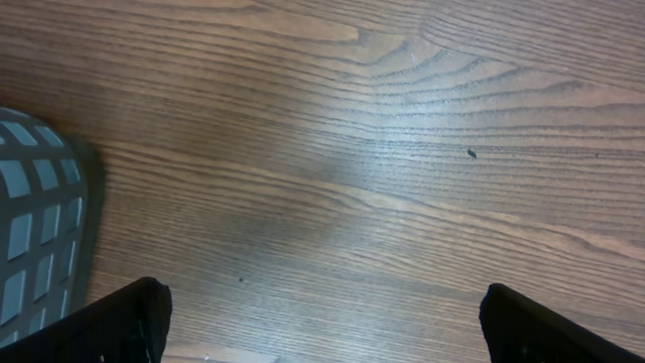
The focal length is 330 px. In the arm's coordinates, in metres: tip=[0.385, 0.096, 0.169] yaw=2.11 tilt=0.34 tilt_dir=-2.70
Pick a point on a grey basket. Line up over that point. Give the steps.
Grey basket: at (45, 190)
Where the gripper would land: (315, 198)
Error right in the picture ≈ -0.152 m
Error up in the picture ≈ 0.018 m
Picture right, in the arm's axes = (cos(yaw), sin(yaw)) = (cos(2.11), sin(2.11)) = (-0.513, 0.858)
Picture up, in the arm's axes = (-sin(yaw), cos(yaw)) = (-0.858, -0.513)
Move = error right × picture right + error up × picture up = -0.152 × (-0.513, 0.858) + 0.018 × (-0.858, -0.513) = (0.063, -0.140) m
Goal = tip + move = (0.385, 0.096) + (0.063, -0.140) = (0.448, -0.044) m
Distance to move = √(0.063² + (-0.140)²) = 0.154 m
Already lined up (within 0.02 m)? 0.154 ≥ 0.02, so no
